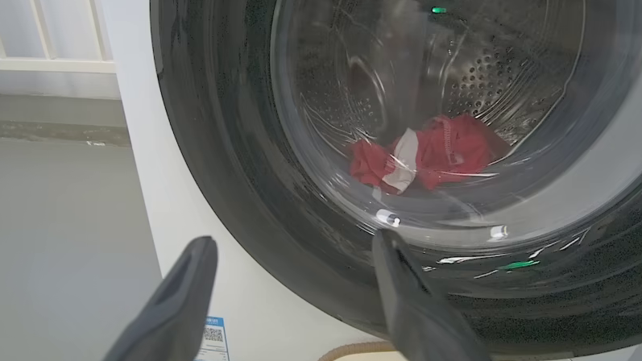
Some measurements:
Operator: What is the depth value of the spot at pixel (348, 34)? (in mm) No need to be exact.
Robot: about 365 millimetres
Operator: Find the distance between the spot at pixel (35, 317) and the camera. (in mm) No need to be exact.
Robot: about 618 millimetres
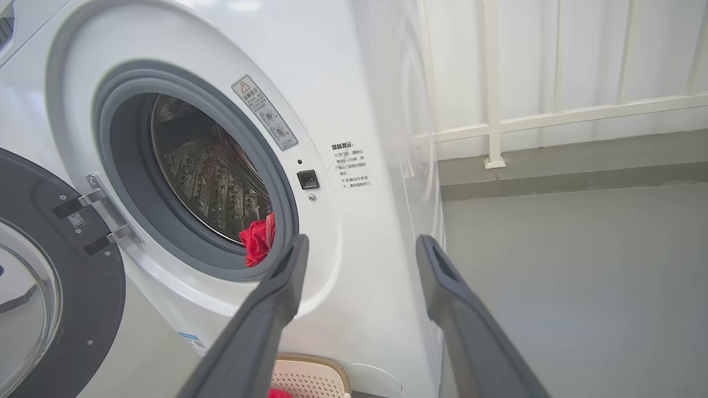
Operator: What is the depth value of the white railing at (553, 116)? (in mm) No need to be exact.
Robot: about 839 millimetres
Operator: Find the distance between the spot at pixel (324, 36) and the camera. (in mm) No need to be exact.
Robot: about 202 millimetres
